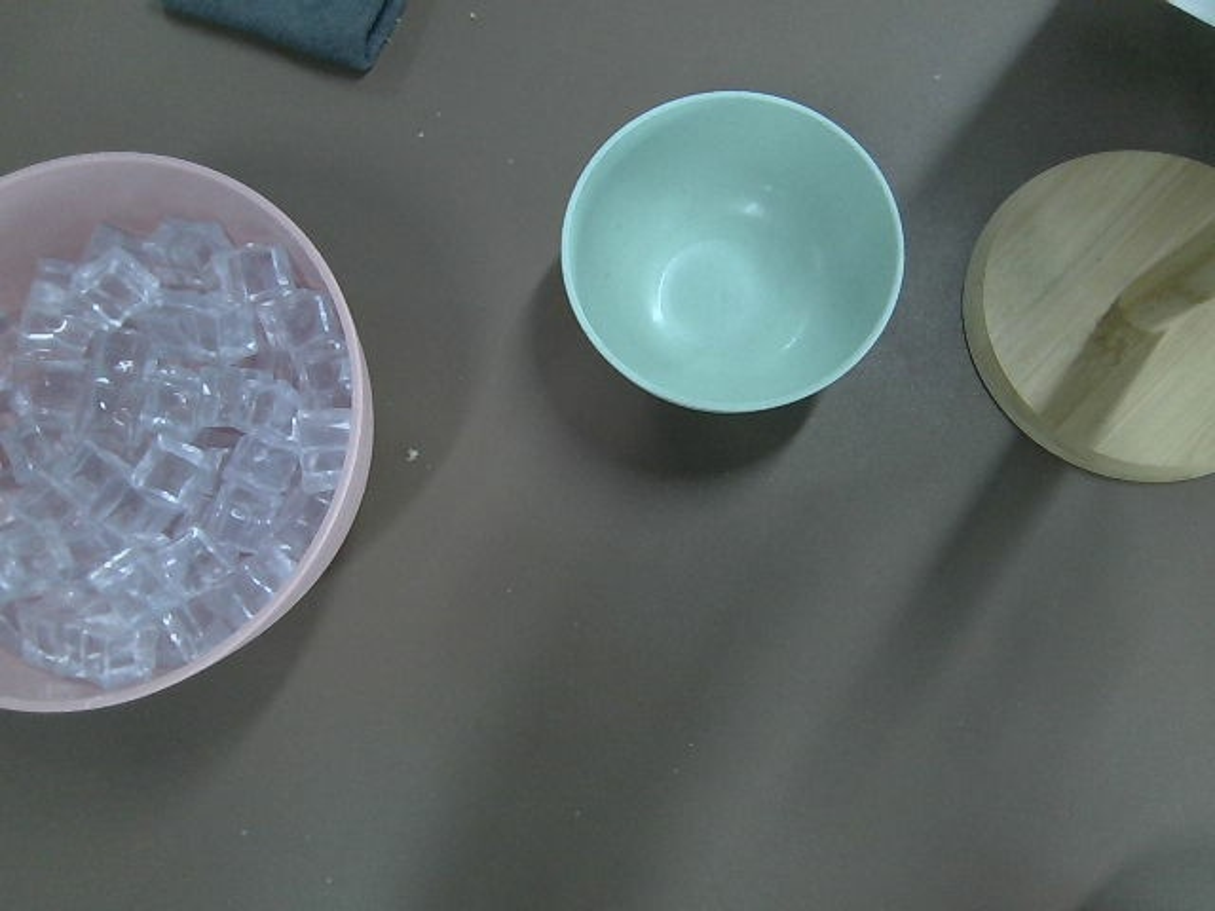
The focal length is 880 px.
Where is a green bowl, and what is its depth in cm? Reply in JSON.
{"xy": [733, 285], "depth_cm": 39.6}
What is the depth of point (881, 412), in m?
0.390
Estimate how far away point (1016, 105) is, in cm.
41.4
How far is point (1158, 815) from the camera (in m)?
0.352
